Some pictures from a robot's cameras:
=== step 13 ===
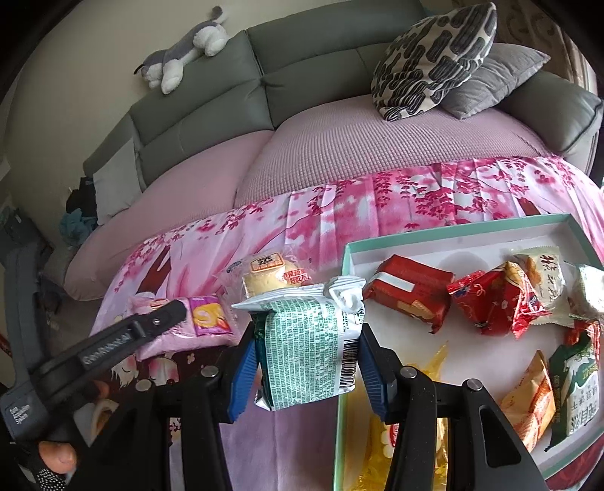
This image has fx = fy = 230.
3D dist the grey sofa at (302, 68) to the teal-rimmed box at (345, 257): 85.8 cm
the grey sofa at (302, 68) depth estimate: 63.8 cm
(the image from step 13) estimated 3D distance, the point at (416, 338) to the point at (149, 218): 73.2 cm
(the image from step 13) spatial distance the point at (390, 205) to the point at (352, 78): 69.0 cm
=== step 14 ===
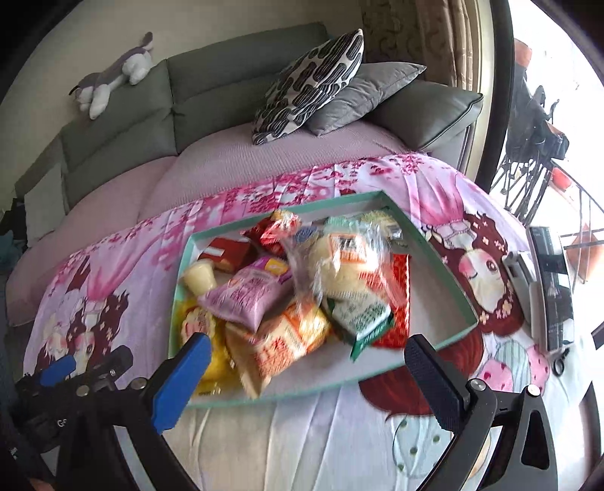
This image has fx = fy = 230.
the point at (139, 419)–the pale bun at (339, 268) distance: 15.6 cm
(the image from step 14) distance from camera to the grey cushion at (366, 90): 48.1 cm
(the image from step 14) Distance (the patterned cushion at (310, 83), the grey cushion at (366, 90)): 16.6 cm
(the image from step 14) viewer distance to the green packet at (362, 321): 18.2 cm
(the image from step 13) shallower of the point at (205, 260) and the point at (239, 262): the point at (239, 262)
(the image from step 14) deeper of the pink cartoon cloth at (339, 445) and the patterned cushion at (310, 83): the patterned cushion
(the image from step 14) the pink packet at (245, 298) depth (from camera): 19.1 cm
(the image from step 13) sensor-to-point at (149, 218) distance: 58.1 cm
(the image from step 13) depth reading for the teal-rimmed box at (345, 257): 20.6 cm
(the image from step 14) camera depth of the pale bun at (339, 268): 17.3 cm
